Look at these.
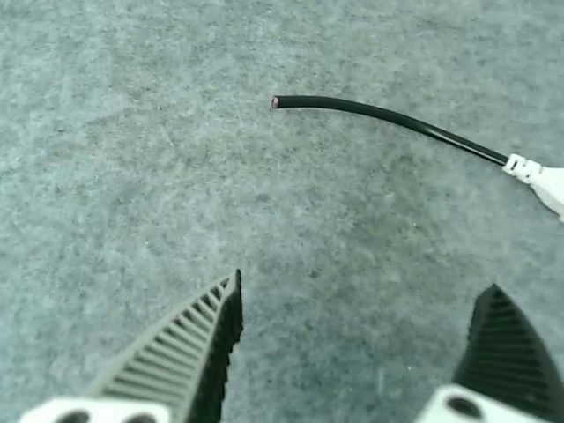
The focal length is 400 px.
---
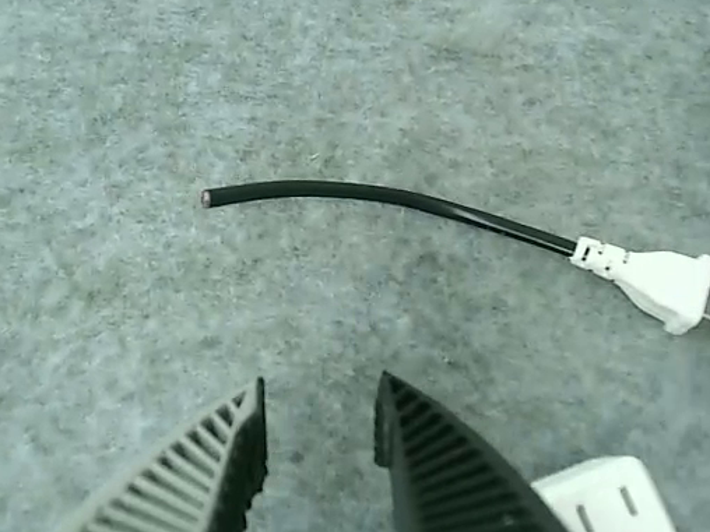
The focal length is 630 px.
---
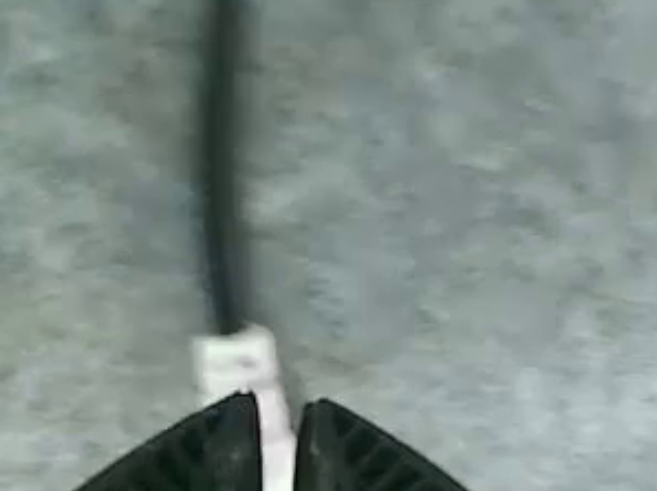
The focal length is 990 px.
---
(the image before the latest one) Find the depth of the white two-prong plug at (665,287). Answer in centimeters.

19.1

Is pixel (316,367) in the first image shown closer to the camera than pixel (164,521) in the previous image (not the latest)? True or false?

False.

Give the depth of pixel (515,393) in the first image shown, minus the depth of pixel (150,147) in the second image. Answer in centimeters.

-13.3

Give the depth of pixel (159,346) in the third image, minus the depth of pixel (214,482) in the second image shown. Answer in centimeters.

4.1

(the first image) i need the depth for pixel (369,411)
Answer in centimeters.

15.2

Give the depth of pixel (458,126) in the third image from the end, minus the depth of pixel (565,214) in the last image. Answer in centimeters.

5.6

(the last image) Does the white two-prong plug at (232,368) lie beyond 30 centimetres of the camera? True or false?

False.

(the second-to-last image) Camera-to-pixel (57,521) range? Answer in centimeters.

15.6

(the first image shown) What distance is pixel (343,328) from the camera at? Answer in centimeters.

16.3

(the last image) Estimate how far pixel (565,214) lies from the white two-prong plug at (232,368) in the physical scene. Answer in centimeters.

5.3

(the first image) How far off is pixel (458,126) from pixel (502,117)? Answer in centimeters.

2.5

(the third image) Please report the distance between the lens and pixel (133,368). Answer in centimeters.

13.5

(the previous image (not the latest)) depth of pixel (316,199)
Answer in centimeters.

20.8

